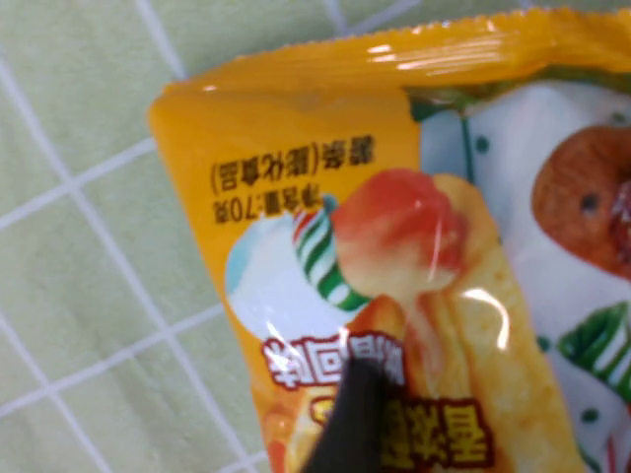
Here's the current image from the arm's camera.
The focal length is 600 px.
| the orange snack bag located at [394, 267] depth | 105 millimetres |
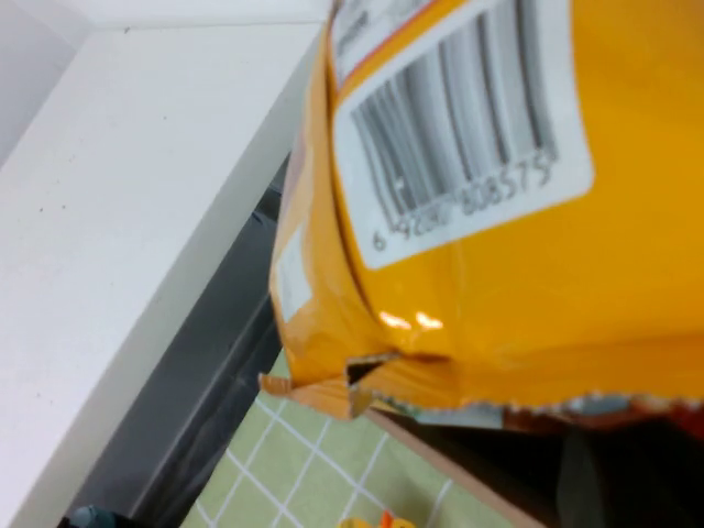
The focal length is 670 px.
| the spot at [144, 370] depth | 531 millimetres |
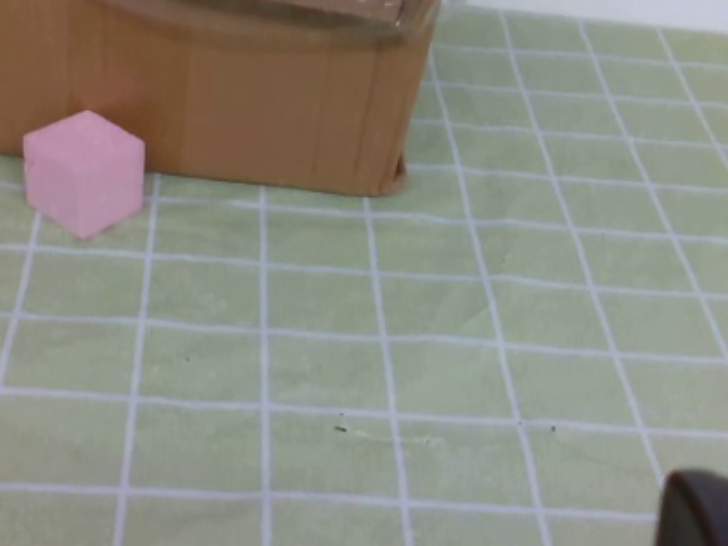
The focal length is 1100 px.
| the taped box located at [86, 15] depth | 454 millimetres |
